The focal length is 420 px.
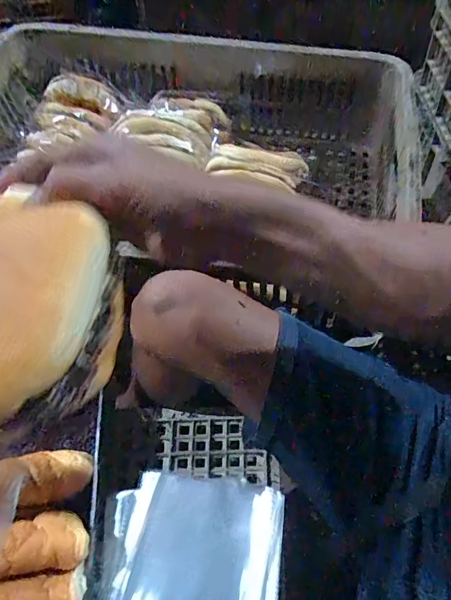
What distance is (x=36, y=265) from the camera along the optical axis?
0.21 metres

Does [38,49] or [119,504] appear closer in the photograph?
[119,504]

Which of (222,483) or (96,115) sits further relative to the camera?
(96,115)

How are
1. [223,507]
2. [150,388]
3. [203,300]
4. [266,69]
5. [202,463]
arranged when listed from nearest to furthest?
1. [203,300]
2. [223,507]
3. [202,463]
4. [150,388]
5. [266,69]

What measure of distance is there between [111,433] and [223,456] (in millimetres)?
161

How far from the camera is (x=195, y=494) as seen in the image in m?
0.45

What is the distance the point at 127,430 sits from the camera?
56.7cm

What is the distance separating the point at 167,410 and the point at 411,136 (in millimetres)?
675

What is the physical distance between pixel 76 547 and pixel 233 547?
0.16 metres

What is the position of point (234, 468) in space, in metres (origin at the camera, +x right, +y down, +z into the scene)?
(0.013, 0.217, 0.511)

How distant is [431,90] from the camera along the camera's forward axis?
82.7 cm

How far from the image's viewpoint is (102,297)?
229mm

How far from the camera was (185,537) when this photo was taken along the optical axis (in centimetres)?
43.2

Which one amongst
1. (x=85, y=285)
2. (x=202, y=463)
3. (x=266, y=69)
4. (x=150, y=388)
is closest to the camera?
(x=85, y=285)

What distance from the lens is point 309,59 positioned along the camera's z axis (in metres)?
0.66

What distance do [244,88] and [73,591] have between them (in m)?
0.74

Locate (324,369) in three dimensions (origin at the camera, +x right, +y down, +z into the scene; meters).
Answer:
(0.094, 0.067, 0.378)

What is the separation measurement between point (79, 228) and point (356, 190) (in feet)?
1.88

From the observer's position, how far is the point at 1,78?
715 mm

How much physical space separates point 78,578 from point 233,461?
208 millimetres

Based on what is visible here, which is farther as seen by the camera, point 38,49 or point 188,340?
point 38,49

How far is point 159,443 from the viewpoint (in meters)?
0.53

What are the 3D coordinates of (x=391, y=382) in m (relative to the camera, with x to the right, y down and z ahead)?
(0.150, 0.075, 0.355)
